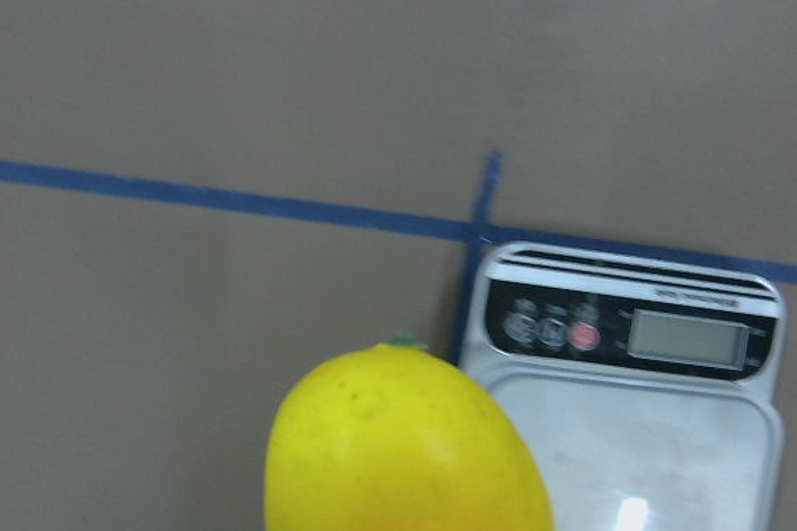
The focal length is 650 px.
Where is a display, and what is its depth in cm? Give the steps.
Location: (669, 337)
Edges: (685, 361), (690, 317)
Span in the image = sqrt((690 - 685)^2 + (361 - 317)^2) = 44 px
Real span ≈ 2.0 cm
Distance = focal length * real span / span in the image = 650 * 2.0 / 44 = 29.5 cm
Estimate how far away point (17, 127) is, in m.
0.28
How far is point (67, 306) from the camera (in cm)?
29.1
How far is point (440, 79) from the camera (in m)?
0.30
